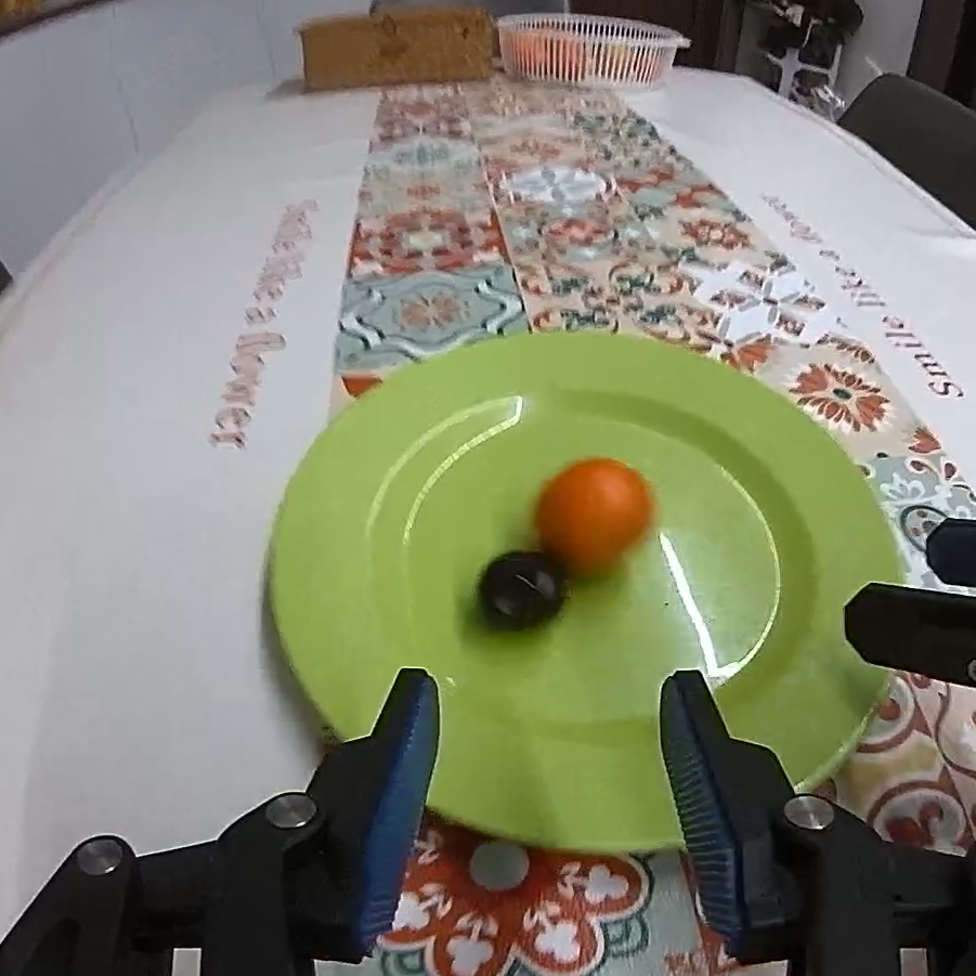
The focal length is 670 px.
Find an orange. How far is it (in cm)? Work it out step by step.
Position in the image: (596, 508)
Opposite edges: (551, 553), (633, 470)
Span in pixels = sqrt((633 - 551)**2 + (553 - 470)**2) = 117 px
Actual span ~ 3.7 cm
Distance from the camera = focal length * actual span / span in pixels = 670 * 3.7 / 117 = 21.2 cm
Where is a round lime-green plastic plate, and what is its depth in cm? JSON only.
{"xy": [421, 483], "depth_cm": 24.3}
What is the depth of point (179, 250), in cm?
39.4
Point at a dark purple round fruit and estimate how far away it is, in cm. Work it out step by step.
Position in the image: (523, 591)
Opposite edges: (478, 590), (564, 590)
Span in pixels = 564 - 478 = 86 px
Actual span ~ 2.6 cm
Distance from the camera = focal length * actual span / span in pixels = 670 * 2.6 / 86 = 20.3 cm
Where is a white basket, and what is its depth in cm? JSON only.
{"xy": [571, 49], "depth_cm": 69.4}
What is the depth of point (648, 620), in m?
0.214
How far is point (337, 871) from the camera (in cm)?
6.8
